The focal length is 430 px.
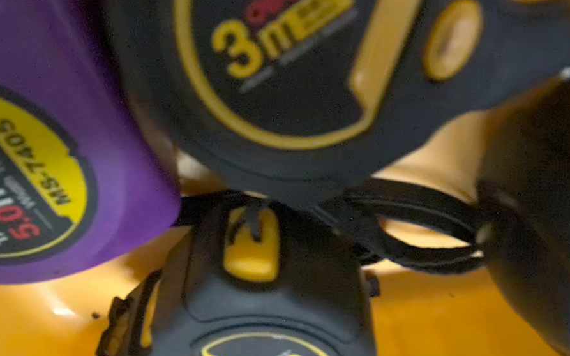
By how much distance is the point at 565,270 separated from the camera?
0.086 metres

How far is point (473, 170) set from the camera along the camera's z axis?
12.3cm

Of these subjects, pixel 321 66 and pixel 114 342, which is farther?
pixel 114 342

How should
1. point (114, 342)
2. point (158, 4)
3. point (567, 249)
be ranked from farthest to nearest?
1. point (114, 342)
2. point (567, 249)
3. point (158, 4)

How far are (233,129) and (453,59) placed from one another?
3.5 centimetres

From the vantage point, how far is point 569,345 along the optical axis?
0.094m

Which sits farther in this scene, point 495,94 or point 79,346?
point 79,346

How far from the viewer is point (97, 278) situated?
0.131 meters

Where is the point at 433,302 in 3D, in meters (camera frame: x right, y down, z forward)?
(0.050, 0.040, 0.146)

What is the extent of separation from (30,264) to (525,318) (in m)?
0.115

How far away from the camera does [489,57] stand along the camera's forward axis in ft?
0.229

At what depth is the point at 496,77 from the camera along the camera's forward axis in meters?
0.072

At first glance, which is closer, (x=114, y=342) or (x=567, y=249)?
(x=567, y=249)

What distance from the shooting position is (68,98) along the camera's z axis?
0.226 ft

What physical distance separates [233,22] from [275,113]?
0.048 ft

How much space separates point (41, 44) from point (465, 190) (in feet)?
0.357

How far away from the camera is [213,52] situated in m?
0.065

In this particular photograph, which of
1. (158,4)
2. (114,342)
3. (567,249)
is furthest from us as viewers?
(114,342)

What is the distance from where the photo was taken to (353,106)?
7.1cm

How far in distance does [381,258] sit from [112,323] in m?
0.086

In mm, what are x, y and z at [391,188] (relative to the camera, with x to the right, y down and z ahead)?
(28, 3, 117)

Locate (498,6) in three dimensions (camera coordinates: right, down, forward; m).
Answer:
(0.030, -0.022, 0.066)
